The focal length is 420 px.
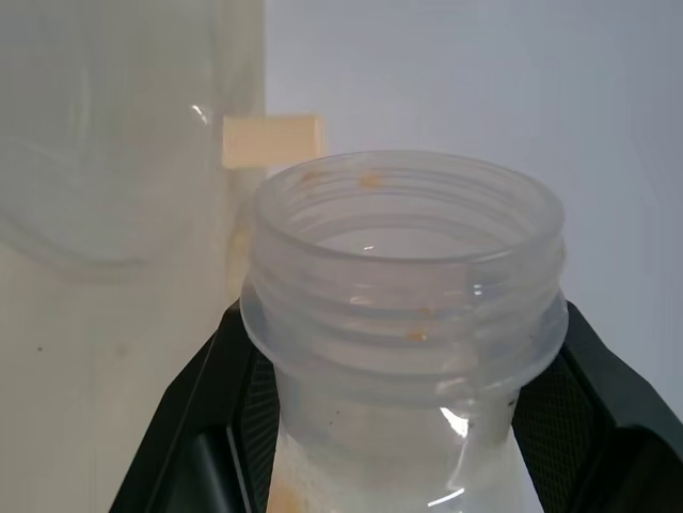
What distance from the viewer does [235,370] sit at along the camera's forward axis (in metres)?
0.064

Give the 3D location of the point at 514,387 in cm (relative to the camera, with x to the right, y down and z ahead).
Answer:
(2.9, 2.1, 6.7)

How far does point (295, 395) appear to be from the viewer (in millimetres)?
69

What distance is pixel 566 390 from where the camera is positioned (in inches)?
2.57

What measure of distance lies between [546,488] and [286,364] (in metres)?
0.047

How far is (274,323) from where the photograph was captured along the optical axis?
0.227ft

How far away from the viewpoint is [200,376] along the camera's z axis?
0.063m

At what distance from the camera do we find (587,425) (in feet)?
0.203

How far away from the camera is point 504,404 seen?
0.223 feet

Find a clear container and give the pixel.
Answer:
(402,278)

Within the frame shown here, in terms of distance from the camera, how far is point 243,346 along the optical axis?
0.220 ft

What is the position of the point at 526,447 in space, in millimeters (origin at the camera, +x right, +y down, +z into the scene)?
(33, 33, 72)
